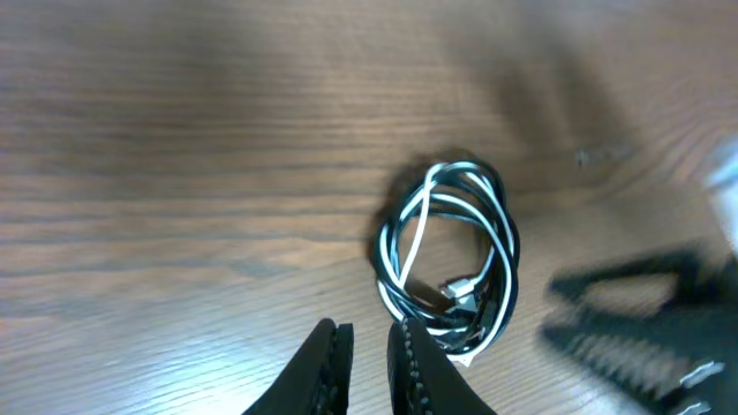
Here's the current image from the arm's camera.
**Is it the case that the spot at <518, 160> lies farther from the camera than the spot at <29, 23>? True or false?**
true

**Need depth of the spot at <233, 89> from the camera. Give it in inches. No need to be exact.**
9

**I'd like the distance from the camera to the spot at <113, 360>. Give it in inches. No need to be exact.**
7

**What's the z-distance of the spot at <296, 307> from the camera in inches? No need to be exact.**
9

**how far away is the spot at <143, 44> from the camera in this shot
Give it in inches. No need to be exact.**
8

